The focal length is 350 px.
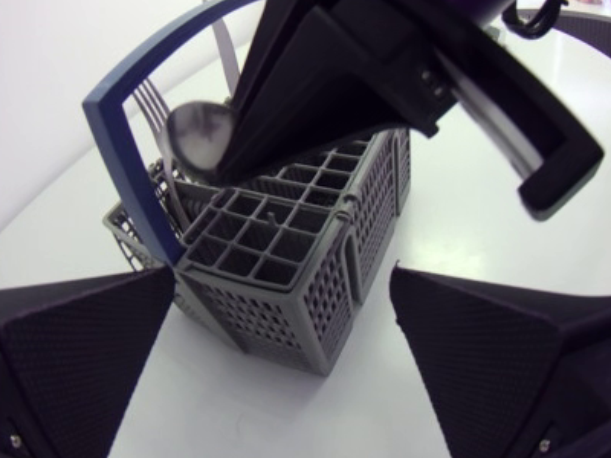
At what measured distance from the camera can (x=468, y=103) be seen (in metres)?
0.08

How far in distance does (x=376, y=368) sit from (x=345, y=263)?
9.3cm

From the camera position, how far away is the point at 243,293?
0.15 meters

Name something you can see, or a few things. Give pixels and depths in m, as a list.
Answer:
- basket (295,267): 0.150 m
- spoon (197,136): 0.125 m

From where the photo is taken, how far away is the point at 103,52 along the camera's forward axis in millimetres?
542

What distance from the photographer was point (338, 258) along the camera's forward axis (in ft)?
0.58

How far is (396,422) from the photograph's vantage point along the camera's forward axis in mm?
196

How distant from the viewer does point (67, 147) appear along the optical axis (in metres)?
0.55

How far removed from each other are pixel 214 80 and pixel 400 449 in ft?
2.32

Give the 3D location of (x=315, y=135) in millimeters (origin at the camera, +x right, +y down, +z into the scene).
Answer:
(4, -33, 117)

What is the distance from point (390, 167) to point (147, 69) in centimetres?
17.6

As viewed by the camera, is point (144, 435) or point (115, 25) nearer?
point (144, 435)

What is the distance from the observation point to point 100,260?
0.35m

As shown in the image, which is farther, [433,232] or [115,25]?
[115,25]

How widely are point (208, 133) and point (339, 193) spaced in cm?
7.5

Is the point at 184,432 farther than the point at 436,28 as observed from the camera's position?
Yes

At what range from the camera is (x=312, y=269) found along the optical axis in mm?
149

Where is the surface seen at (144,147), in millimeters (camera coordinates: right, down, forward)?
(-268, -132, 520)
